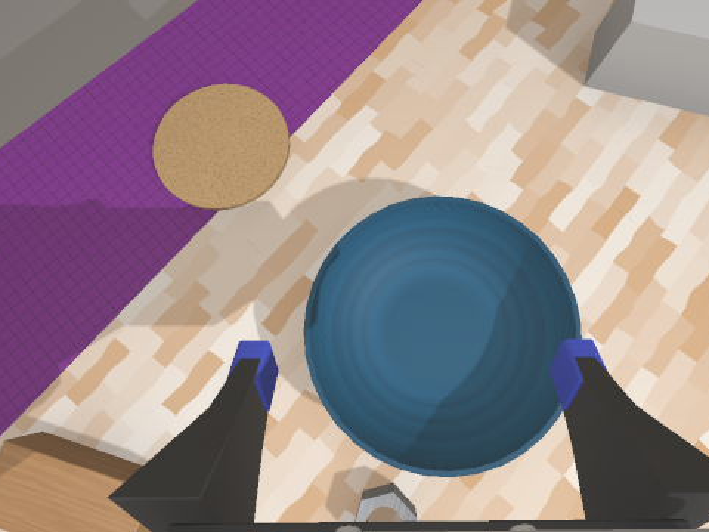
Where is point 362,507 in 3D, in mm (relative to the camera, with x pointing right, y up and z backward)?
(5, -133, -225)

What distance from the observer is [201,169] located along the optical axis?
0.289 m

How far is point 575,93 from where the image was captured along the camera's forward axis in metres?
0.282

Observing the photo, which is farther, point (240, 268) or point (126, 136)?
point (126, 136)

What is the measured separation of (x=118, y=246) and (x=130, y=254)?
0.035 feet

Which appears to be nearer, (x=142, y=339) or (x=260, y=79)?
(x=142, y=339)

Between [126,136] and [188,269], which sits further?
[126,136]

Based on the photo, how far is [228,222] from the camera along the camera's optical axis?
28.4 centimetres

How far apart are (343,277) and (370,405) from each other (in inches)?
3.02

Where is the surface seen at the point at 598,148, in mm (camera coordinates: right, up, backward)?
(172, 82, -272)

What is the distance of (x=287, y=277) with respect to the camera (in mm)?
273

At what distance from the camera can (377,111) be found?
29.2cm

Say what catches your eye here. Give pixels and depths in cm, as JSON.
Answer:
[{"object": "bowl", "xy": [439, 336], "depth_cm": 25.2}, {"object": "nut", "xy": [386, 498], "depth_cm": 22.5}, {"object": "coaster", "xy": [222, 147], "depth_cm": 29.2}, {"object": "block", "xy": [55, 488], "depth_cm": 23.3}]

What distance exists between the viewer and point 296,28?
0.312 meters

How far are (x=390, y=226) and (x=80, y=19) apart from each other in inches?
68.99

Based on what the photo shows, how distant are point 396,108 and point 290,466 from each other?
0.247 metres

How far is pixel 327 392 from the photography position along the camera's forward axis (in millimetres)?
221

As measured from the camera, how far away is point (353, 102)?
29.5 cm
